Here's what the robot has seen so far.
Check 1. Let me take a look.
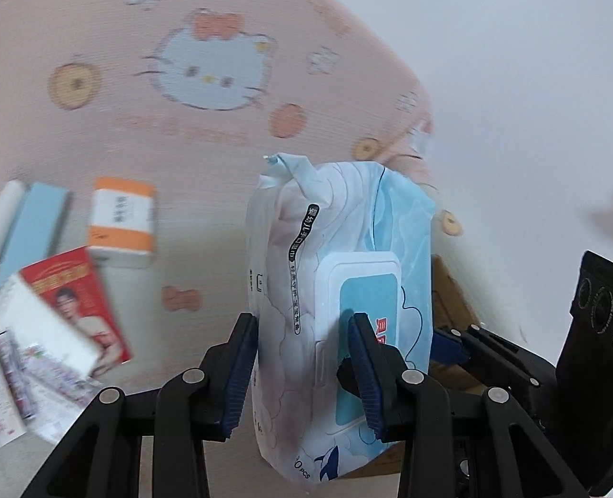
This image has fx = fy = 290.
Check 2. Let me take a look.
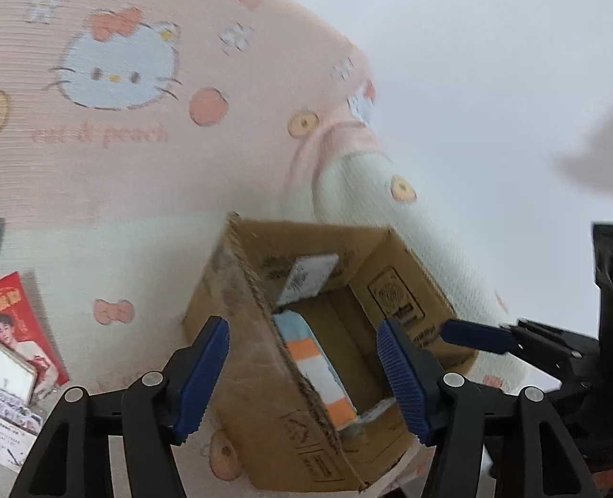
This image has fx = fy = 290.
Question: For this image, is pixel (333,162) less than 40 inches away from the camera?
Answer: Yes

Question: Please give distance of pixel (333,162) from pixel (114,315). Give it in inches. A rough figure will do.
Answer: Measured in 3D, the distance from pixel (333,162) to pixel (114,315) is 18 inches.

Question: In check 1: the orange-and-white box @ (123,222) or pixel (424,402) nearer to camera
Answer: Comparing how far the orange-and-white box @ (123,222) and pixel (424,402) are from the camera, the nearer is pixel (424,402).

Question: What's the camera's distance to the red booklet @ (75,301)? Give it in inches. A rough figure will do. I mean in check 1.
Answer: The depth of the red booklet @ (75,301) is 10 inches.

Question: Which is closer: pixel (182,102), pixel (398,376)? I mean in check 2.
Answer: Between pixel (182,102) and pixel (398,376), the one closer to the camera is pixel (398,376).

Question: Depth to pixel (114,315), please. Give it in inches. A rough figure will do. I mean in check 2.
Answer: Pixel (114,315) has a depth from the camera of 12 inches.

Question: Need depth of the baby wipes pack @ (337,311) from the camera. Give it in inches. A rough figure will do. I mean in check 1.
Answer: The camera is separated from the baby wipes pack @ (337,311) by 5 inches.

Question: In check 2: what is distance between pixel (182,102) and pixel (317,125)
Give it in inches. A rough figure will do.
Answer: The distance separating pixel (182,102) and pixel (317,125) is roughly 11 inches.

